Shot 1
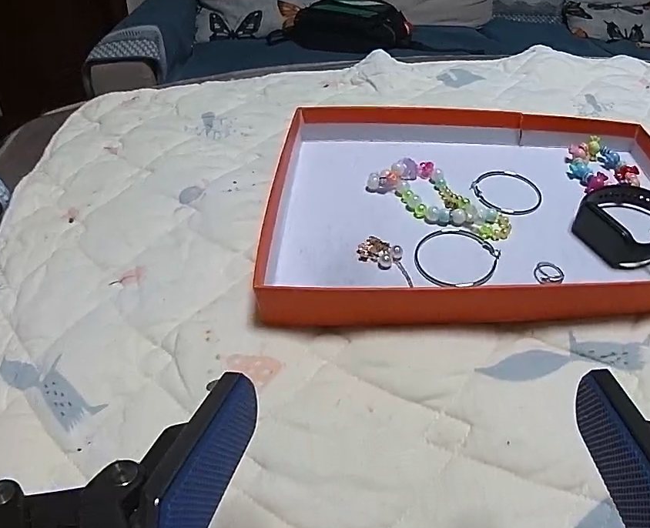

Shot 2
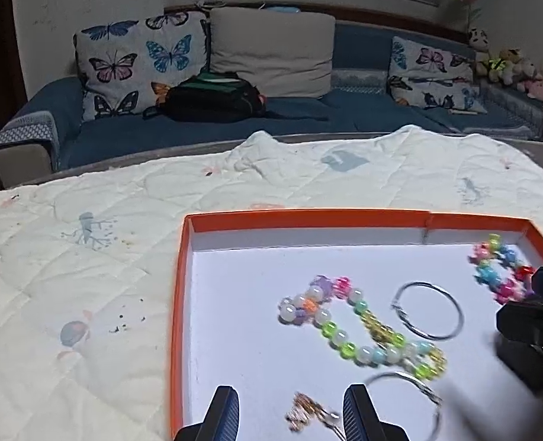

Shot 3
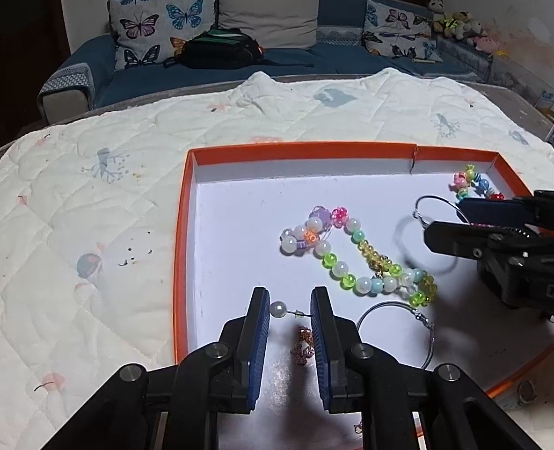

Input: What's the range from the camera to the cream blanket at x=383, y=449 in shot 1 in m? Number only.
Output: 0.197
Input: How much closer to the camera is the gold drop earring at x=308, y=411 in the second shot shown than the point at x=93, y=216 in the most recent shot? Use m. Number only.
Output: 0.028
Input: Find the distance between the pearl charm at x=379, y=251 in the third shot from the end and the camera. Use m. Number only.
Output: 0.282
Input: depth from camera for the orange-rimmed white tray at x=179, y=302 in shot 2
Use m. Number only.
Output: 0.183
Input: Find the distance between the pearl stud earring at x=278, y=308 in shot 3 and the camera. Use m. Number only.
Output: 0.150
